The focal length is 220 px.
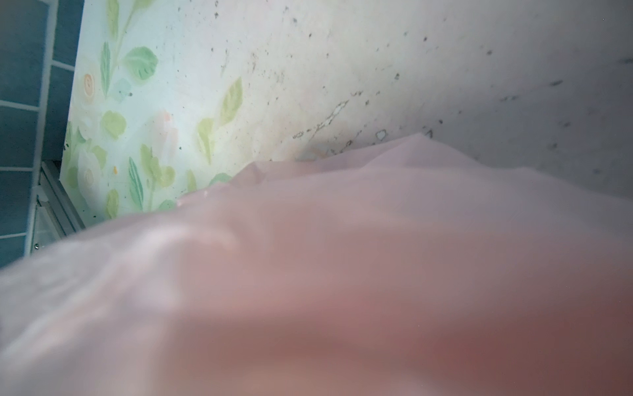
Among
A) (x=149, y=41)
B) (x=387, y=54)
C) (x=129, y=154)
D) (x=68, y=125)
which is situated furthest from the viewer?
(x=68, y=125)

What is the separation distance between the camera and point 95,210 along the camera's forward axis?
281mm

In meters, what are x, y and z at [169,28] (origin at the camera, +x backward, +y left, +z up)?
(-0.183, 0.125, 0.137)

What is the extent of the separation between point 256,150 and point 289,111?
0.113 feet

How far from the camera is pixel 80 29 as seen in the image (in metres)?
0.26

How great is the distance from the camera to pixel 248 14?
0.472 feet

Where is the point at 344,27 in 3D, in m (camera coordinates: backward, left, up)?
(-0.115, -0.012, 0.087)

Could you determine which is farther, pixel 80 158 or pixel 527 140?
pixel 80 158

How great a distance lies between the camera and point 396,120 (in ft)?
0.35

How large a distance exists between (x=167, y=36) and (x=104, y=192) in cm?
19.5

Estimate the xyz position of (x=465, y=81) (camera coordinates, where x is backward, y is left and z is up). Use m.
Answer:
(-0.093, -0.061, 0.049)

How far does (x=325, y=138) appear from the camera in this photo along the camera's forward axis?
12.6 cm

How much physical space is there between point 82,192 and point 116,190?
0.319 feet

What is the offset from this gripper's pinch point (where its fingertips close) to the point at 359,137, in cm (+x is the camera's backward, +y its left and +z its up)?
(-2.2, -2.1, 8.4)

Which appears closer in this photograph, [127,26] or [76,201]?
[127,26]

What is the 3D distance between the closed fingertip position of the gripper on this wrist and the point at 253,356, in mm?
30

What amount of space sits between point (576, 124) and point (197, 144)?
216 mm

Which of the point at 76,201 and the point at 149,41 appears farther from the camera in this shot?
the point at 76,201

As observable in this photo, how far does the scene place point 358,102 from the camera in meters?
0.12

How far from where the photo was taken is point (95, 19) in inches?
9.39

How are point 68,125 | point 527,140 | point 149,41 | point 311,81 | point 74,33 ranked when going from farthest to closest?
point 68,125
point 74,33
point 149,41
point 311,81
point 527,140

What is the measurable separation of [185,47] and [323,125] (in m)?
0.14

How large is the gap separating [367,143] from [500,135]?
55mm

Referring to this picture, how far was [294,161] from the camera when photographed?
0.448 ft

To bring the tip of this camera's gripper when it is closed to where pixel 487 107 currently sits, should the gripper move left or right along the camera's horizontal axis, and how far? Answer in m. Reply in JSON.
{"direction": "right", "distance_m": 0.069}

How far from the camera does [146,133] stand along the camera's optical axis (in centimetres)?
21.4
